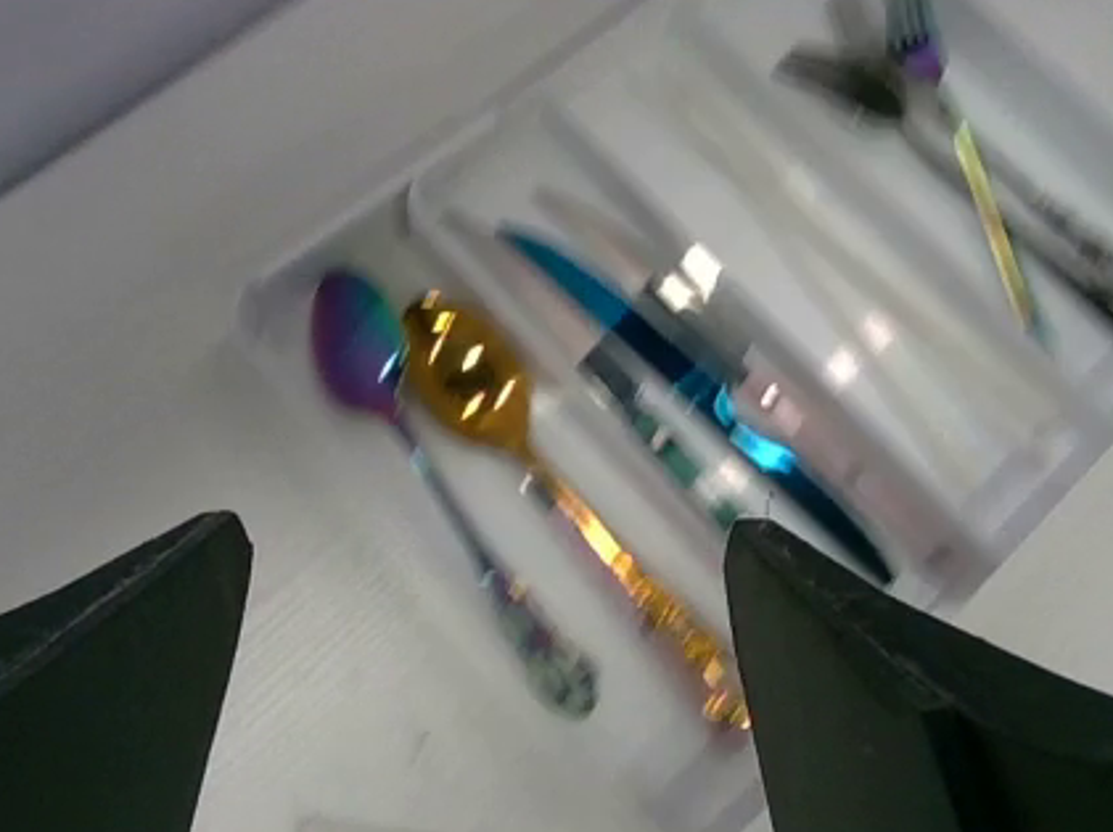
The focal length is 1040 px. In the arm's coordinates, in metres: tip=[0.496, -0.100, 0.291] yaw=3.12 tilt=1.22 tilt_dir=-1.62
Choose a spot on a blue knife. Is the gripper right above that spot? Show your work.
Blue knife: at (691, 379)
Spot straight below the gripper: (450, 690)
Offset right in the image ~ 0.095 m
Offset up in the image ~ 0.126 m
Image right, in the arm's axes = (cos(yaw), sin(yaw)) = (cos(3.12), sin(3.12)) = (-1.000, 0.022)
Image up, in the arm's axes = (-sin(yaw), cos(yaw)) = (-0.022, -1.000)
Move = offset right * image right + offset up * image up = 0.095 * (-1.000, 0.022) + 0.126 * (-0.022, -1.000) = (-0.098, -0.124) m
Target = tip + move = (0.496, -0.100) + (-0.098, -0.124) = (0.398, -0.224) m
Length of the move = sqrt((-0.098)**2 + (-0.124)**2) = 0.158 m
Lined up (within 0.02 m)? 0.158 >= 0.02, so no
